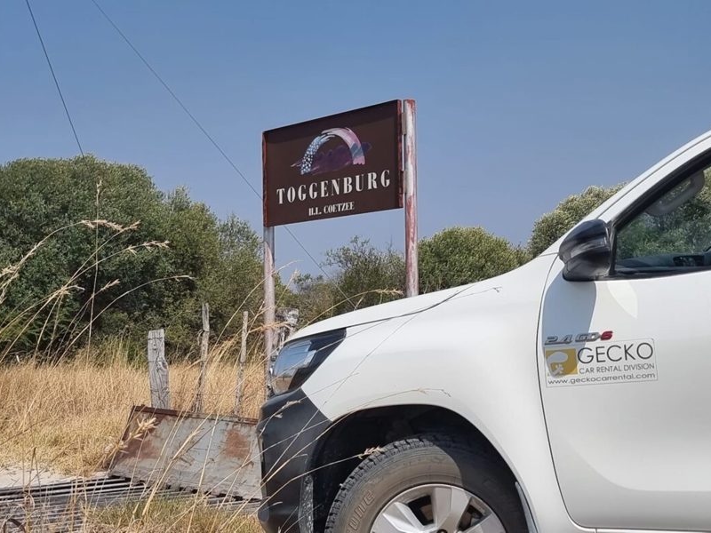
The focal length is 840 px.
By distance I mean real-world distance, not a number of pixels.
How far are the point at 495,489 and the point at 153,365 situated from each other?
5525mm

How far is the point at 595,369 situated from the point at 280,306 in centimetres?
559

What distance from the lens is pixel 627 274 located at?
292cm

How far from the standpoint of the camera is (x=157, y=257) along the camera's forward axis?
2563 cm

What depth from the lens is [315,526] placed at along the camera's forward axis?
137 inches

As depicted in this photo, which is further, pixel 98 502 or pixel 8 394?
pixel 8 394

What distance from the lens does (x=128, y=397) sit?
987cm

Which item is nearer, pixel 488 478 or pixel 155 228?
pixel 488 478

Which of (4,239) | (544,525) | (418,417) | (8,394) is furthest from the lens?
(4,239)

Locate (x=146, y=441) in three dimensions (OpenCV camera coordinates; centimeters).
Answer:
(-172, 143, 687)

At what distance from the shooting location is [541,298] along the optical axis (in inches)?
120

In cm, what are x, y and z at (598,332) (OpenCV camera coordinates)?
(82, 22, 287)

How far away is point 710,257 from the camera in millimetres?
3000

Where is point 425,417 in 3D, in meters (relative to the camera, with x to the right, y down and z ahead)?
(0.28, 0.61, 3.42)

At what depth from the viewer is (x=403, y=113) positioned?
936 centimetres

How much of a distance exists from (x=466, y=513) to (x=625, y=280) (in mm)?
1001

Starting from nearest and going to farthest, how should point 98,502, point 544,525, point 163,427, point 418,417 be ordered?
point 544,525, point 418,417, point 98,502, point 163,427

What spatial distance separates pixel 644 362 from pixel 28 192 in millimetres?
24694

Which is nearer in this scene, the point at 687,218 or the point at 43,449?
the point at 687,218

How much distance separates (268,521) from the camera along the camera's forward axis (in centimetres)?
350

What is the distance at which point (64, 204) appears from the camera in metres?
25.2

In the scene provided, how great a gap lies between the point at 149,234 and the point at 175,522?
23.0 metres

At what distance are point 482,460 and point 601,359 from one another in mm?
583
